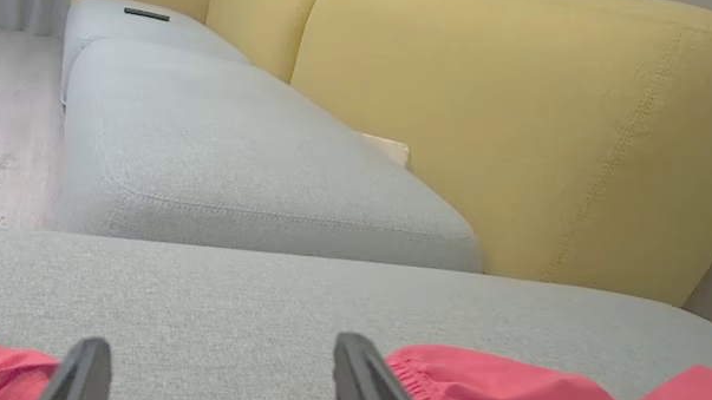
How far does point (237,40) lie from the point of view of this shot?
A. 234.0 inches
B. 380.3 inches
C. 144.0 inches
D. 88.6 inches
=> D.
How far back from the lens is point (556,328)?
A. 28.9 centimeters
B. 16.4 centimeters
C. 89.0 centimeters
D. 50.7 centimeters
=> D.
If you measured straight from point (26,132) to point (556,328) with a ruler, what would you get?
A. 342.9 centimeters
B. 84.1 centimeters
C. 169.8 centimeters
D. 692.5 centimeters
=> C.
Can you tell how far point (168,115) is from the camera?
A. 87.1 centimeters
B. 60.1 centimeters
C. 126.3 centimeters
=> A.
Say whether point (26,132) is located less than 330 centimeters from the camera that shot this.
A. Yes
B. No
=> A.
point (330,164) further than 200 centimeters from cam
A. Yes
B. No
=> B.
